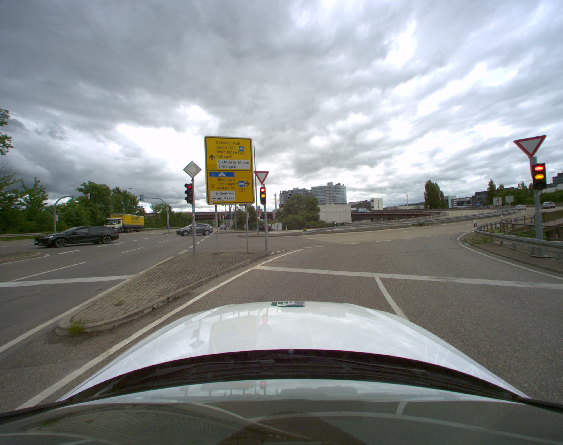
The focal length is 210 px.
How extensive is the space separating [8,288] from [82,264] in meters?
3.28

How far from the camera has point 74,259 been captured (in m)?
9.61

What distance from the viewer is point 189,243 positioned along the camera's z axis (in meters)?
17.7

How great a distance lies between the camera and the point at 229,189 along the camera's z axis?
10208 mm

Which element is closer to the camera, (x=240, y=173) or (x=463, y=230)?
(x=240, y=173)

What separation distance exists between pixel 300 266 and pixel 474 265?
5553 millimetres

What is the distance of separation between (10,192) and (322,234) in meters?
40.0

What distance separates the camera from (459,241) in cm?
1341

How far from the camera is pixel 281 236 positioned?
875 inches

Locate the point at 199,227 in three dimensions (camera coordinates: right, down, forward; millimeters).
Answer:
(-11962, 852, 29371)

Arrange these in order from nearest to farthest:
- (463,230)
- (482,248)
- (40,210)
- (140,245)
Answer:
(482,248)
(140,245)
(463,230)
(40,210)

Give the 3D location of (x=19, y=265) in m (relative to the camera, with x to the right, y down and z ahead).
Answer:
(-10.61, 1.74, 8.41)

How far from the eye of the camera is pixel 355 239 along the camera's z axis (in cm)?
1697

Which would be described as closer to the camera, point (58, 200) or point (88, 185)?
point (58, 200)

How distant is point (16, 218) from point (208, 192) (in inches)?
1277

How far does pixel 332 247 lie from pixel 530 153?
8.78m

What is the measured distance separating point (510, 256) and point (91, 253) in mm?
19511

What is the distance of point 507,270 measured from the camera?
6145mm

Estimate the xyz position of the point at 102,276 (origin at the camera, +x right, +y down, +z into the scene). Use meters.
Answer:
(-5.55, 1.64, 6.38)

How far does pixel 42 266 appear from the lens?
8180 mm

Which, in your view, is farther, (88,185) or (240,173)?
(88,185)

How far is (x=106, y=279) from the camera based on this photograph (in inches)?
236

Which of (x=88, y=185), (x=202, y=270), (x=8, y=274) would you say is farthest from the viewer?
(x=88, y=185)
